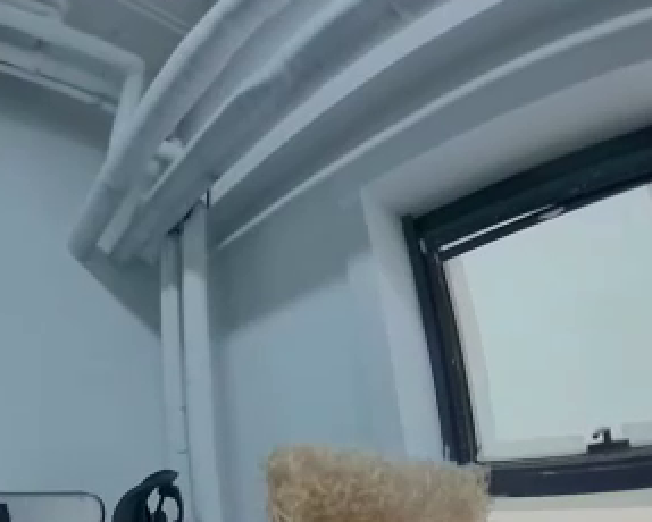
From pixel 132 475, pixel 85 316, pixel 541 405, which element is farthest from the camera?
pixel 85 316

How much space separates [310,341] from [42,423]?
1.018 m

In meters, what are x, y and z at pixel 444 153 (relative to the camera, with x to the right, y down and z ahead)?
(0.320, -0.303, 0.957)

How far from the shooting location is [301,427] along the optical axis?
96.2 centimetres

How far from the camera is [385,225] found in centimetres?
111.8

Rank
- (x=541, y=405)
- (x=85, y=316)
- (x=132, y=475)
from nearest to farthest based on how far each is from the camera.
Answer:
(x=541, y=405) → (x=132, y=475) → (x=85, y=316)

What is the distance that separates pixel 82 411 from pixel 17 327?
16.13 inches

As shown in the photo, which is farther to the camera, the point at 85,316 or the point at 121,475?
the point at 85,316

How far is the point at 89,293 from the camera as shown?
1268 millimetres

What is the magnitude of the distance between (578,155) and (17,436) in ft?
6.630

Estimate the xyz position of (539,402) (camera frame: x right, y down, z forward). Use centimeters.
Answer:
(64.8, 38.1, 87.7)

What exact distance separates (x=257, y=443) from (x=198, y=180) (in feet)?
3.044

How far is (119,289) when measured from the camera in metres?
1.378

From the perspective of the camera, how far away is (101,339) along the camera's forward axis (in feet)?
3.983

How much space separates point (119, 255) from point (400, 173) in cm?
121.0

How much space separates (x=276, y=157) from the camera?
3.978ft

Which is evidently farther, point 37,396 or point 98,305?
point 98,305

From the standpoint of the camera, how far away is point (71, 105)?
1563 millimetres

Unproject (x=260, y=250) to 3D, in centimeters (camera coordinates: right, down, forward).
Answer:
(-24.7, -4.3, 131.2)

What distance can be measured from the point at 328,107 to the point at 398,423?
92.1 centimetres

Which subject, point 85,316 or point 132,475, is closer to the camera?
point 132,475

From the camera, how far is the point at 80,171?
1.471m

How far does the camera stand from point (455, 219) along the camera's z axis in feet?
3.755
